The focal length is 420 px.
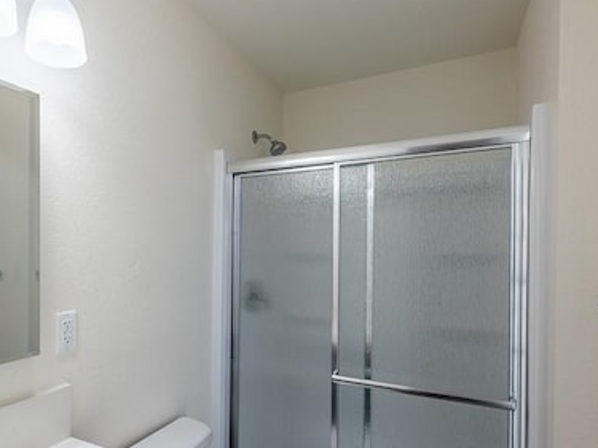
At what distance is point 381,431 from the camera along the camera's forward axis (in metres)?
1.65

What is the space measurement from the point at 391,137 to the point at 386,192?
0.85 meters

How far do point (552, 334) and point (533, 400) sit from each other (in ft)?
0.89

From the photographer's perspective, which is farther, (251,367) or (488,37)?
(488,37)

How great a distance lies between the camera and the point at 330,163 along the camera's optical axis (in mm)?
1785

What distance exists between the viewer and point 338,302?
1.74m

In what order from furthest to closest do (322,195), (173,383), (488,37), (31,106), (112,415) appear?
(488,37) > (322,195) > (173,383) > (112,415) > (31,106)

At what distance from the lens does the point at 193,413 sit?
5.24 ft

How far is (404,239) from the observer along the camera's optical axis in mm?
1672

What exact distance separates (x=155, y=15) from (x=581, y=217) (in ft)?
4.81

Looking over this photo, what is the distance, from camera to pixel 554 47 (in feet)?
4.66

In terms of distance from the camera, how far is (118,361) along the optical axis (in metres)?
1.20

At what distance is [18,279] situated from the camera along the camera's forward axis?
0.91 metres

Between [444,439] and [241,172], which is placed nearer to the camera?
[444,439]

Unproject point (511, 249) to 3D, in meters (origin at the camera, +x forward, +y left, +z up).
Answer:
(1.55, -0.69, -0.10)

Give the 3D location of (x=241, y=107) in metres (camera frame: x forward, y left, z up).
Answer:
(2.13, 0.31, 0.57)

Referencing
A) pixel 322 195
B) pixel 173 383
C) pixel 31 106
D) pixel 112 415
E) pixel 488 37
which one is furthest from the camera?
pixel 488 37

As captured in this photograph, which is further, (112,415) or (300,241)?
(300,241)

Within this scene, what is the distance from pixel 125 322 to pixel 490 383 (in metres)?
1.27

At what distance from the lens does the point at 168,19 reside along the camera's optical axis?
1.55 m

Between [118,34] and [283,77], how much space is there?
4.16 feet

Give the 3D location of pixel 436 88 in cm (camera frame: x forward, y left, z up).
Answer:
(243, -68, 69)

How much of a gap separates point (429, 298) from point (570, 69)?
2.60ft
